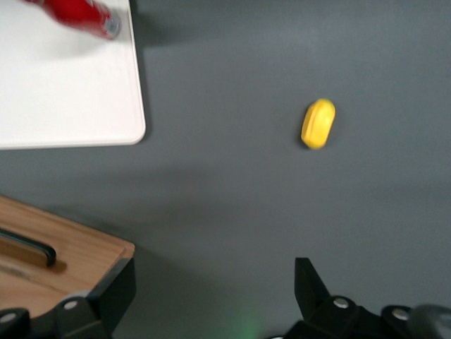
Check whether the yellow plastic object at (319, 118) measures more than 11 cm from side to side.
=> no
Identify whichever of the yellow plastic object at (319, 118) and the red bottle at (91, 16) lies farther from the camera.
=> the yellow plastic object
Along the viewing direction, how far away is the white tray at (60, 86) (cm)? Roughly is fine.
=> 48 cm
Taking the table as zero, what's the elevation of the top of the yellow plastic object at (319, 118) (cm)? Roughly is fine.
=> 4 cm
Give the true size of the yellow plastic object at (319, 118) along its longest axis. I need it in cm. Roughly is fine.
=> 8 cm
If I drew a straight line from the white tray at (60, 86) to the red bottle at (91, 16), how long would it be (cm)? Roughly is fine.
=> 17 cm
